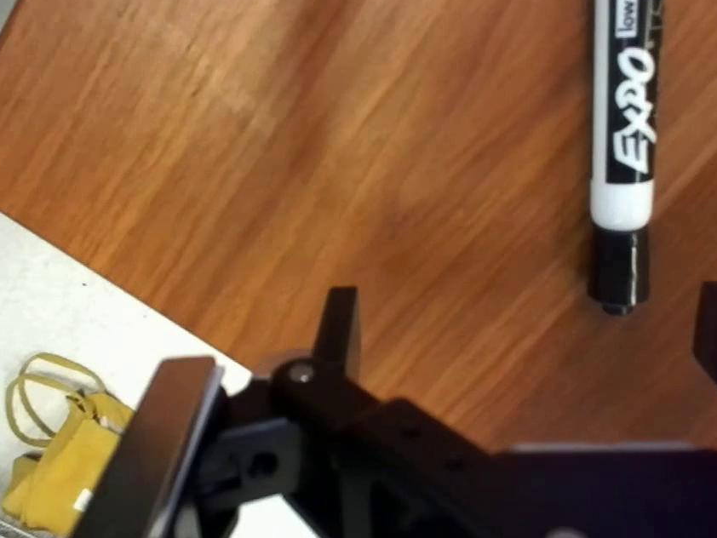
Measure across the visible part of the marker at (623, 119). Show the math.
Actual span ≈ 1.7 cm
Endpoints: (591, 118), (654, 121)
Span in the image = sqrt((654 - 591)^2 + (121 - 118)^2) = 63 px
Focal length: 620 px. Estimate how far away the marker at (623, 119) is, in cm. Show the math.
Depth = focal length * actual span / span in the image = 620 * 1.7 / 63 = 16.7 cm
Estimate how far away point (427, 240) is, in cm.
20.3
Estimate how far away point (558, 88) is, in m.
0.185
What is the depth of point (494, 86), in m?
0.185
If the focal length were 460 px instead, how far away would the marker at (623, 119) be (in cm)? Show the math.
Depth = focal length * actual span / span in the image = 460 * 1.7 / 63 = 12.4 cm
